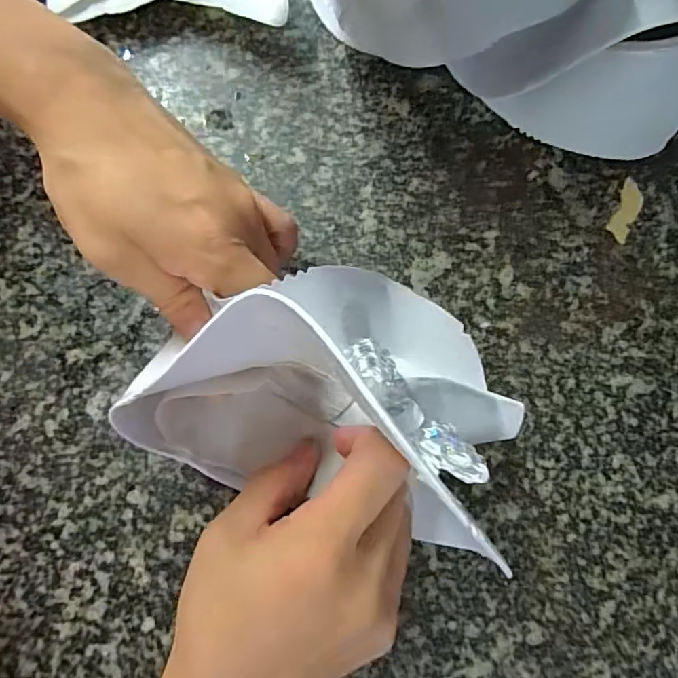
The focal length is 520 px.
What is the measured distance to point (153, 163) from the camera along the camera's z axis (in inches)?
7.20

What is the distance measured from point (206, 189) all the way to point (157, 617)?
0.577 ft

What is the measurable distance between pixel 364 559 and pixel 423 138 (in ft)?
0.663

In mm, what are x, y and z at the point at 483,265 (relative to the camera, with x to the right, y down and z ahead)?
(70, -36, 250)

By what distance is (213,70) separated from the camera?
0.920 feet

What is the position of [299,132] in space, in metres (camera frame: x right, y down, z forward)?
(-0.019, -0.106, 0.270)

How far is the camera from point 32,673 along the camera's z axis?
22.3 cm

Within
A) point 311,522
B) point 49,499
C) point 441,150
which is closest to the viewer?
point 311,522

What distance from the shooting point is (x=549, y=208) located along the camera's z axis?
0.254 metres

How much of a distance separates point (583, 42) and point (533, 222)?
7.8 centimetres

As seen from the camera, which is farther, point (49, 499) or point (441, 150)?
point (441, 150)

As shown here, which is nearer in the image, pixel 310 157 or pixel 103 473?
pixel 103 473

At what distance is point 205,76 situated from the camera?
0.280m

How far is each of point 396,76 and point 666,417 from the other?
21.4 centimetres

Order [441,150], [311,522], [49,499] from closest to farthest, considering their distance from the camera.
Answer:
[311,522]
[49,499]
[441,150]

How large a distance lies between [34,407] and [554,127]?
280 mm

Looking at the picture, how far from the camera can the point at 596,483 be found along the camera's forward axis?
8.89 inches

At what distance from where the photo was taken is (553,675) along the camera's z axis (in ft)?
0.691

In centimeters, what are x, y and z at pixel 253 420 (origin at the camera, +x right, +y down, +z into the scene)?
(-3.8, 3.6, 23.8)

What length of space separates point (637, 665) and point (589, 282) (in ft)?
0.544

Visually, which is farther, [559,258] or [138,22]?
[138,22]

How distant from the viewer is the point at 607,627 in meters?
0.213

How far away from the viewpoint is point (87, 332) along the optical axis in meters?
0.254
